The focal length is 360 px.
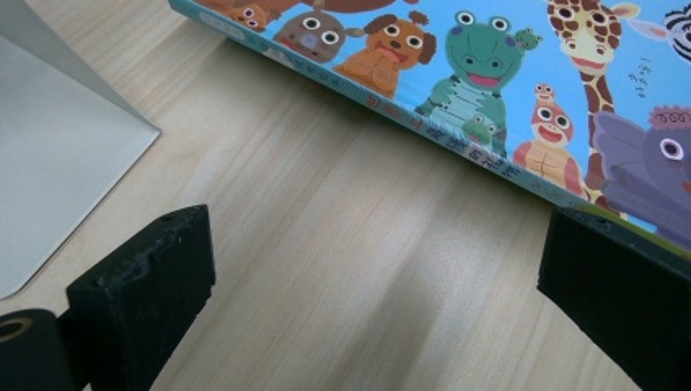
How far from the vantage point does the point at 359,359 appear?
0.131m

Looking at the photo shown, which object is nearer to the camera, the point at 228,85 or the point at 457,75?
the point at 457,75

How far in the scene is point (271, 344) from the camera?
130 millimetres

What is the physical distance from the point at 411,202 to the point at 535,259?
5.8cm

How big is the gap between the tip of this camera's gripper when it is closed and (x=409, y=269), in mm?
41

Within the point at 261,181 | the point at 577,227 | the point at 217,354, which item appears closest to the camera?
the point at 577,227

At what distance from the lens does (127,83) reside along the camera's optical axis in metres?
0.157

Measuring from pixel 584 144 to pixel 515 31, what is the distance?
5.3 centimetres

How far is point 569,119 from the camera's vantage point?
0.426 ft

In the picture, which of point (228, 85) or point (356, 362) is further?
point (228, 85)

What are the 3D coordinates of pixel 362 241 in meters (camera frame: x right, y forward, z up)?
(0.007, 0.145, -0.019)

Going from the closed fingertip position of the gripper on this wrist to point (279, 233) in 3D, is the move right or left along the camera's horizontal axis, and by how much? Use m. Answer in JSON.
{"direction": "left", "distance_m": 0.036}

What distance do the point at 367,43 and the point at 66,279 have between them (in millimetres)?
143

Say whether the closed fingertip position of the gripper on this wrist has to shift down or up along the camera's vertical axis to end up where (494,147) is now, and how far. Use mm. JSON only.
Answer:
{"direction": "up", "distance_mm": 24}

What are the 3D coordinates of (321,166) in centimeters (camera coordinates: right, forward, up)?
(-1.0, 15.4, 1.2)

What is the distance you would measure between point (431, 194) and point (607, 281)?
85 mm

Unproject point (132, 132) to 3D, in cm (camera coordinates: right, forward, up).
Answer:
(-9.0, 14.9, 2.7)

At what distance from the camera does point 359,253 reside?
14.4 centimetres

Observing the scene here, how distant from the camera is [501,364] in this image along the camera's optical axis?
13.5 cm

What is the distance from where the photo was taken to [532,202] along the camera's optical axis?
15.8cm

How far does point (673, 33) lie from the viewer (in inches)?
5.91

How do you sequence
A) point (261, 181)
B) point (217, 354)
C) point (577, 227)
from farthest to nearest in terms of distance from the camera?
point (261, 181), point (217, 354), point (577, 227)

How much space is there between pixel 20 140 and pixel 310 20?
5.00 inches

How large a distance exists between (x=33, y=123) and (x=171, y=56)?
0.062m

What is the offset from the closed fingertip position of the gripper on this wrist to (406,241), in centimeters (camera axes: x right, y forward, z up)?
(1.6, 3.3, -1.2)

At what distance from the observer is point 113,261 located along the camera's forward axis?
6.1 centimetres
